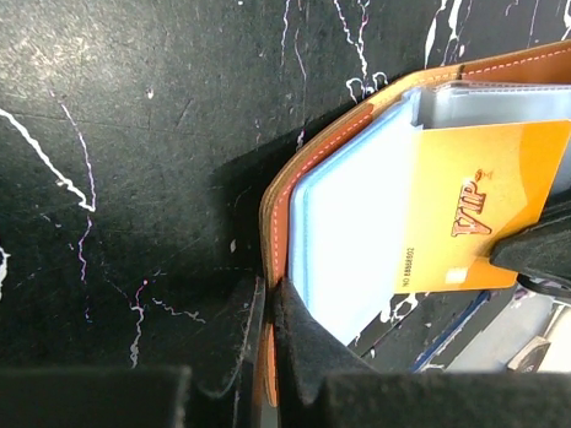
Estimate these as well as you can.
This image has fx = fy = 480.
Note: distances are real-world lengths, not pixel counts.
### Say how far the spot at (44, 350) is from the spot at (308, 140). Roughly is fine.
9 centimeters

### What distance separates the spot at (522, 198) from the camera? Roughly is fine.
18 centimeters

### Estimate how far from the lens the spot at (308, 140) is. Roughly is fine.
14 centimeters

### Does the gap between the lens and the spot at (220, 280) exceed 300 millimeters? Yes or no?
No

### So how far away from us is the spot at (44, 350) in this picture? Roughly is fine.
10 centimeters

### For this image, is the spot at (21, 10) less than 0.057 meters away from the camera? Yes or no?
No

